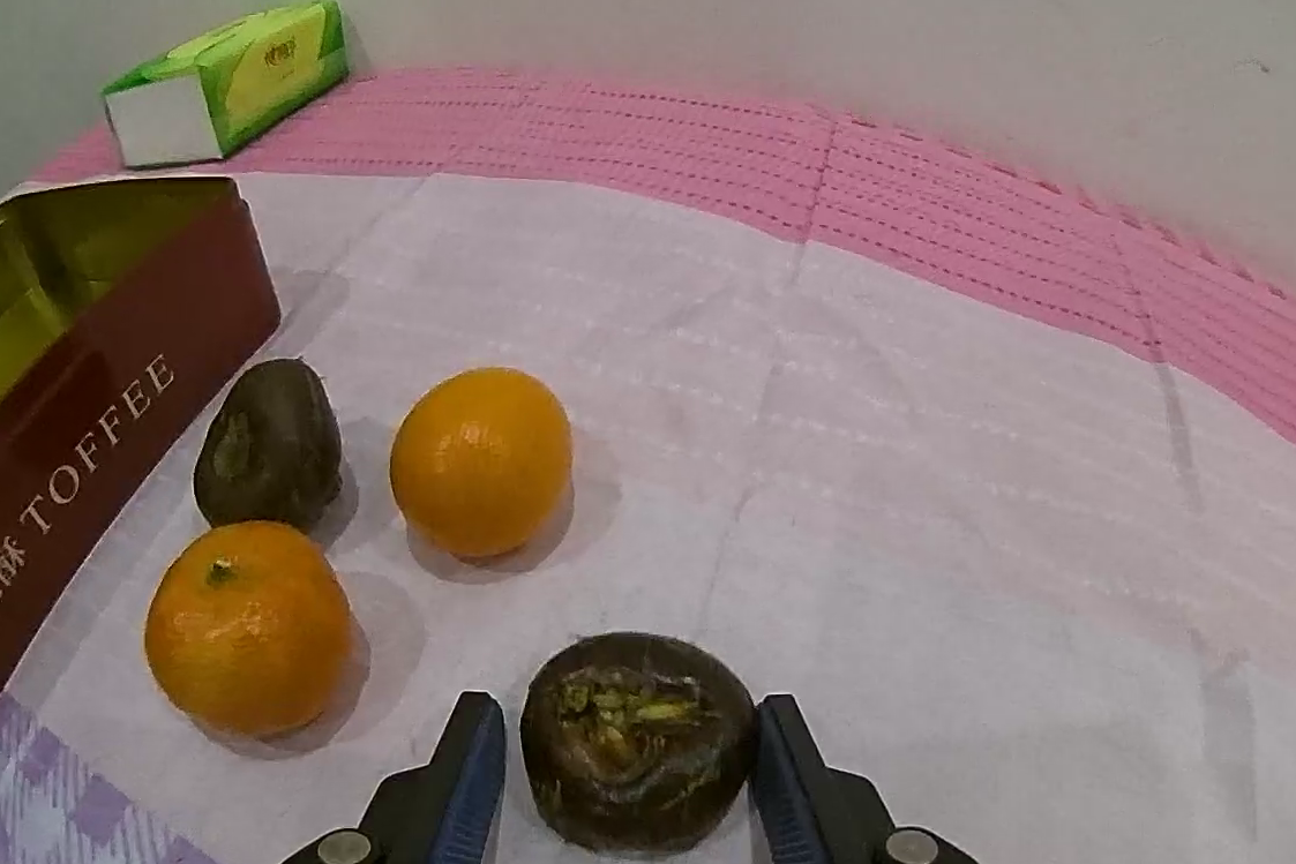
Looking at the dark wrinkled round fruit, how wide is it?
roughly 0.037m
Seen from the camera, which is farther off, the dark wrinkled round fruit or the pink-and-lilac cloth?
The pink-and-lilac cloth, I'd say.
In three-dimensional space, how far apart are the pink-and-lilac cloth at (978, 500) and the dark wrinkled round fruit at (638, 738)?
About 0.111m.
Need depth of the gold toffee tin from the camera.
Around 0.129m.
